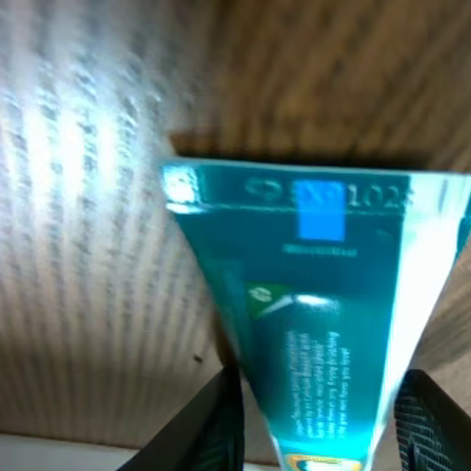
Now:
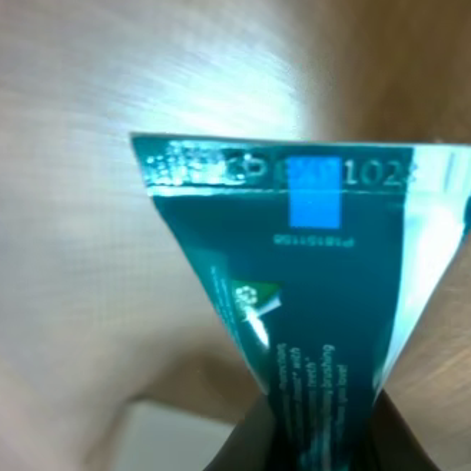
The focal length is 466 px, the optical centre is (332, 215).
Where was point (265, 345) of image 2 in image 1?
moved
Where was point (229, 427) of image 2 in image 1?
[104, 451]
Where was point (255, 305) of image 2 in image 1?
moved
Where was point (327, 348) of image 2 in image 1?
moved
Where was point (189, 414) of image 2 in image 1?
[33, 441]
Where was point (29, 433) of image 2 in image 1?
out of view
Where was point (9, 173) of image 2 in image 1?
out of view
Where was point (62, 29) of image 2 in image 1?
out of view
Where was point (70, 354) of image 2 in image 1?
out of view
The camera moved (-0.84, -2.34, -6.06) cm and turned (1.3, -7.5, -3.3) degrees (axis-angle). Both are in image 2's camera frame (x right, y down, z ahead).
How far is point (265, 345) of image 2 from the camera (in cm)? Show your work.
Match in image 1: it moved, so can't triangulate
Depth ≈ 6.0 cm
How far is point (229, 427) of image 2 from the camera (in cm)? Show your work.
Match in image 1: (104, 451)
Lens distortion: small
With the camera's turn undone = (104, 451) rotated by (-1.3, 7.5, 3.3) degrees = (161, 440)
Shift in x = 161 − 229 = -68 px
Pixels from centre = 161 − 332 = -171 px
Depth = (focal length × move right − pixels from centre × move ahead) ÷ shift = (466 × (-0.84) − (-171) × (-6.06)) ÷ (-68) = (-391.44 − 1036.26) ÷ (-68) = -1427.7 ÷ (-68) = 21.0 cm
